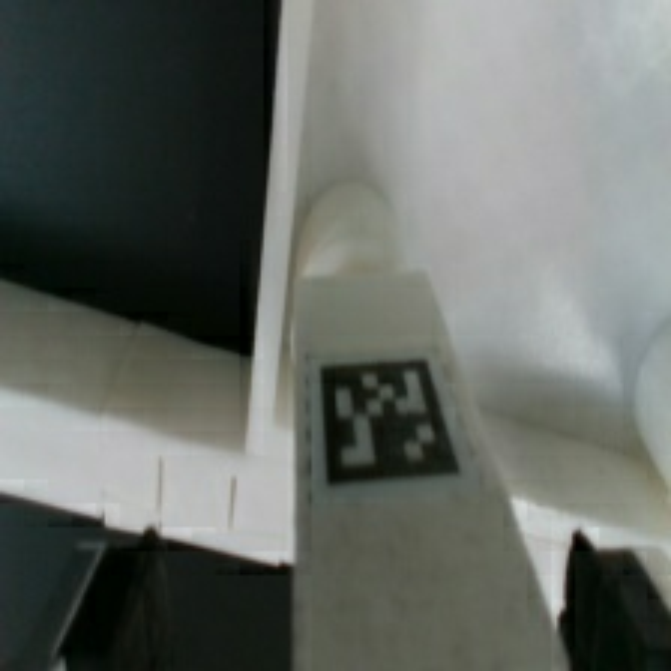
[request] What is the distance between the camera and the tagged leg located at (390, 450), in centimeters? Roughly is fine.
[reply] 8 cm.
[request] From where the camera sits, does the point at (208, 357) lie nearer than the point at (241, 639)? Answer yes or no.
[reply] Yes.
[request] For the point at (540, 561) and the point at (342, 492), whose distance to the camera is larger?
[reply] The point at (540, 561).
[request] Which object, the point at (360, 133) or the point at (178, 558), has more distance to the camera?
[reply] The point at (178, 558).
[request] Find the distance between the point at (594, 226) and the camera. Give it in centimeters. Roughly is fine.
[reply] 15 cm.
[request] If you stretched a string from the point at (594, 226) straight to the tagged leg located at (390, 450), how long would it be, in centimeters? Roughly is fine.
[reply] 10 cm.
